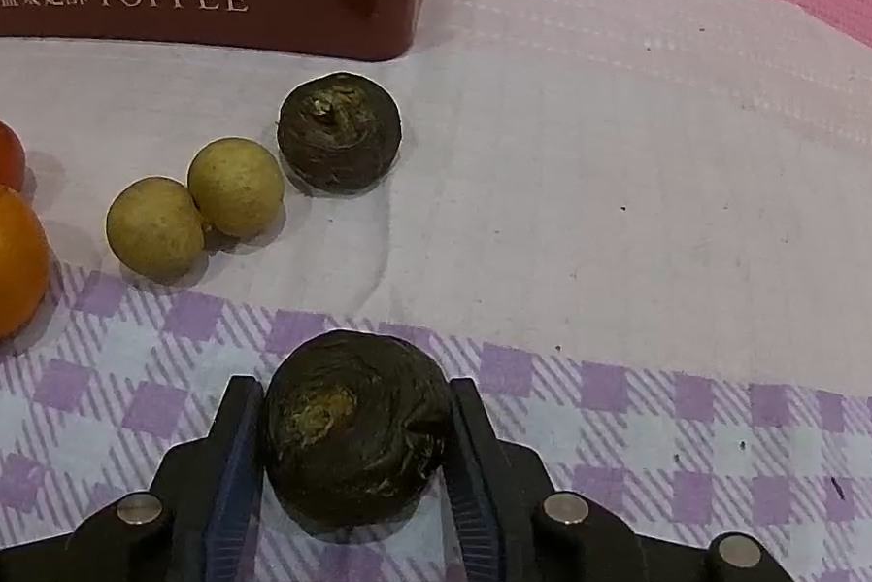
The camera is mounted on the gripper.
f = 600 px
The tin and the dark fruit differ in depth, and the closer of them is the dark fruit.
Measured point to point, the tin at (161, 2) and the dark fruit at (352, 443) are 16.5 centimetres apart.
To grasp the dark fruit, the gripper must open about 3.3 centimetres.
